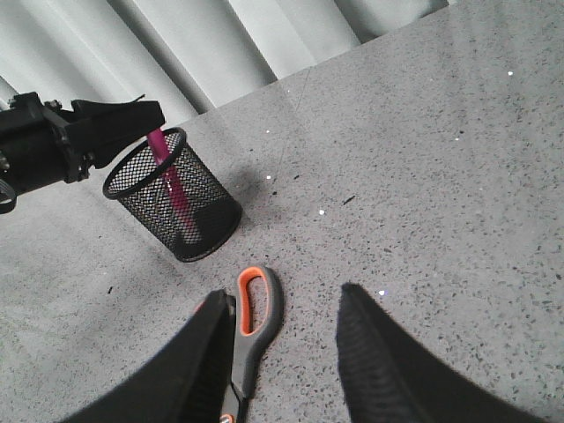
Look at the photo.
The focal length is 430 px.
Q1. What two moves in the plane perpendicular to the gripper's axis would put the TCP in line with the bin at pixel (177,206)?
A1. It's 0.093 m to the left and 0.069 m down.

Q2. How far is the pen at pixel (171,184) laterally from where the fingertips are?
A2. I'd say 0.096 m to the left.

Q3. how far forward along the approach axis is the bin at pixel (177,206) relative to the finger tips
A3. 0.263 m.

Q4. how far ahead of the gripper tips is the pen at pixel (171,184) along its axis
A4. Close to 0.259 m.

